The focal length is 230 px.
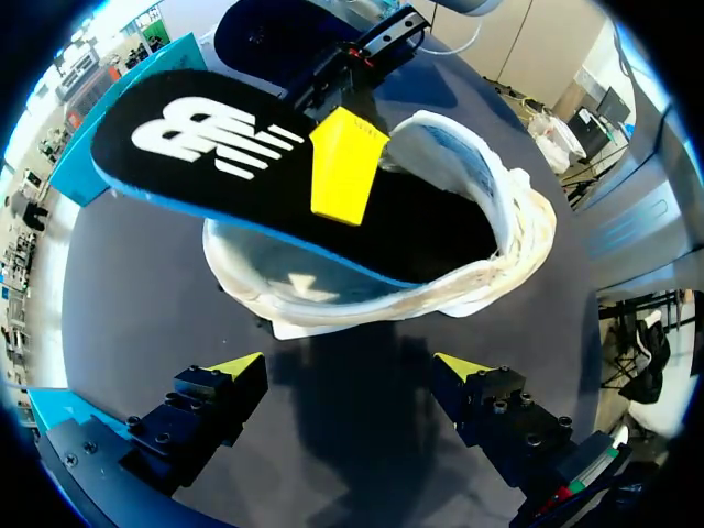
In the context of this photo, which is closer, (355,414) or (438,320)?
(355,414)

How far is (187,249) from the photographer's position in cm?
20.6

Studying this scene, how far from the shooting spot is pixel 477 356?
0.178 m

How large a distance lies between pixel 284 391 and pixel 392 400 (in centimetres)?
9.1

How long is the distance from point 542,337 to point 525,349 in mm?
31

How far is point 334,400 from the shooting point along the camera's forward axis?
0.557 feet

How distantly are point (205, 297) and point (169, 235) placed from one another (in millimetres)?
99

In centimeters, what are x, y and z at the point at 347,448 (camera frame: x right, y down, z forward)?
(-0.3, 15.4, 15.7)

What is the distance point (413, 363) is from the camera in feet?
0.585

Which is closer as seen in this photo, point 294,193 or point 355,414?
point 294,193

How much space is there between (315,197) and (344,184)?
0.45 inches

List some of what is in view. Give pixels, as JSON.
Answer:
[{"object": "insole", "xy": [199, 144]}]

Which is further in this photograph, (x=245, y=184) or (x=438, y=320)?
(x=438, y=320)

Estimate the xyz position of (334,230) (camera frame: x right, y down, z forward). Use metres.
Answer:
(-0.006, -0.014, 0.083)

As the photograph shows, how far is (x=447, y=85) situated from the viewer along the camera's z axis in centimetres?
29.3

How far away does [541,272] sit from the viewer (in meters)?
0.199

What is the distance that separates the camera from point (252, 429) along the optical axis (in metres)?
0.159

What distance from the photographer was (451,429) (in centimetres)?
16.0
